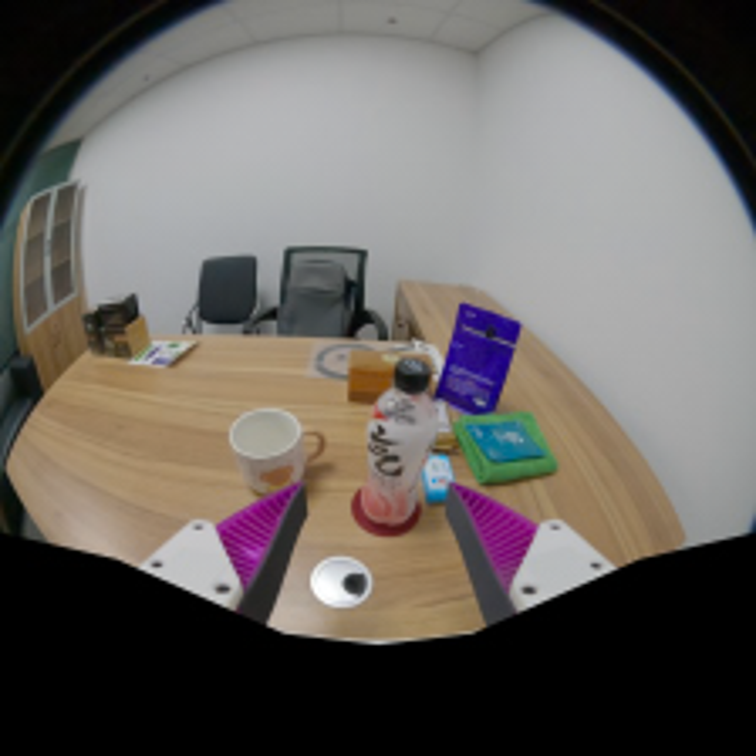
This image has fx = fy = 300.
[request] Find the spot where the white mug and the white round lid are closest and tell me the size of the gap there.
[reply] 9.9 centimeters.
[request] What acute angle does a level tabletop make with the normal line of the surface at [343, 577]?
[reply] 89°.
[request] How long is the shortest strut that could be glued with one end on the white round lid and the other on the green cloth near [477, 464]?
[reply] 20.7 centimeters.
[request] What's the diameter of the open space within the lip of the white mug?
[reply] 8.4 centimeters.
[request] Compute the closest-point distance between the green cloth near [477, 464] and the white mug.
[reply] 21.1 centimeters.
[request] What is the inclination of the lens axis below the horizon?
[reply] 32°.
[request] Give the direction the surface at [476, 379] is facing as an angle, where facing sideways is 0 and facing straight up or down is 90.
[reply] 13°.
